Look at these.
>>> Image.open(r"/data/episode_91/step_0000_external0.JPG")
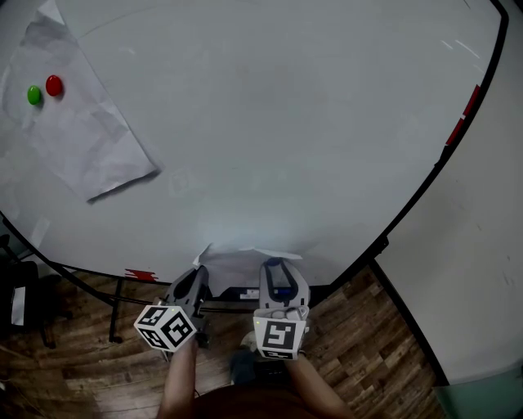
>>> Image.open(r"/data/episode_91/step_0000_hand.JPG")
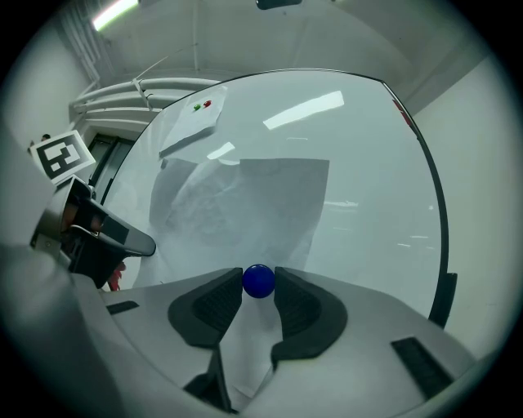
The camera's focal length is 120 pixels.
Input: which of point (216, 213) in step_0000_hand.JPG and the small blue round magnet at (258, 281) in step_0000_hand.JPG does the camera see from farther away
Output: point (216, 213) in step_0000_hand.JPG
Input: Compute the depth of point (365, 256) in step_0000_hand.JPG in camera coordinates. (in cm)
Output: approx. 10.4 cm
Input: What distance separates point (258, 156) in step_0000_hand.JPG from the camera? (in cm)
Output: approx. 18.3 cm
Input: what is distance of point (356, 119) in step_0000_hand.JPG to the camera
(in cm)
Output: approx. 16.5 cm
